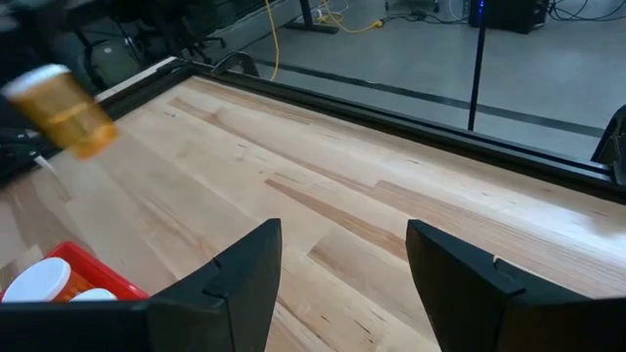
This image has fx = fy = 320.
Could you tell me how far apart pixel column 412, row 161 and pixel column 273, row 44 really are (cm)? It's about 325.3 cm.
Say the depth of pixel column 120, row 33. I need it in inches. The camera is 124.0 in from pixel column 120, row 33.
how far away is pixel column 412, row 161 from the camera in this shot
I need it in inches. Roughly 13.7 in from the viewpoint.
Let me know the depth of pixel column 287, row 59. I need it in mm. Maybe 2920 mm.
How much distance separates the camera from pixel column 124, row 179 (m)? Pixel column 124, row 179 sits about 0.445 m away.
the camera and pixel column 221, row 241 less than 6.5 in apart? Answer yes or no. No
